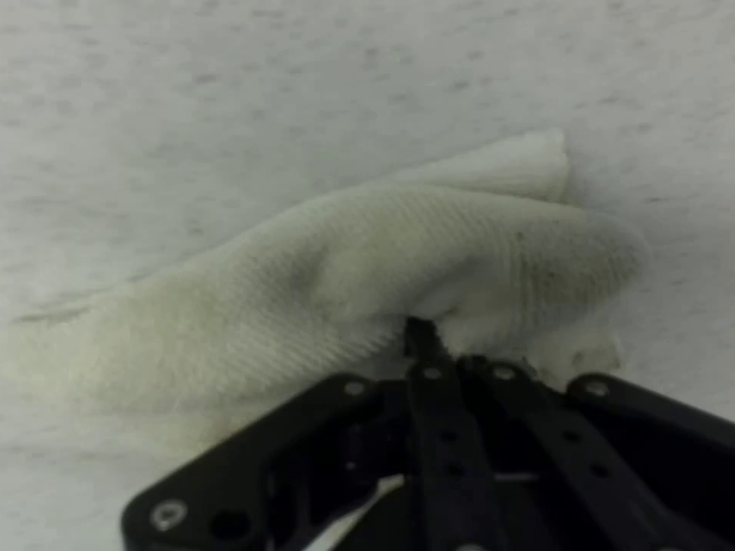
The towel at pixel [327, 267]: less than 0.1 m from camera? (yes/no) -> no
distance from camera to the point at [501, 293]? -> ~15.8 cm
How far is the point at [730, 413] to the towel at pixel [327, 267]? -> ~18.4 cm
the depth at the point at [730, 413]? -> ~23.3 cm
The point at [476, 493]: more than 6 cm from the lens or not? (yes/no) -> yes
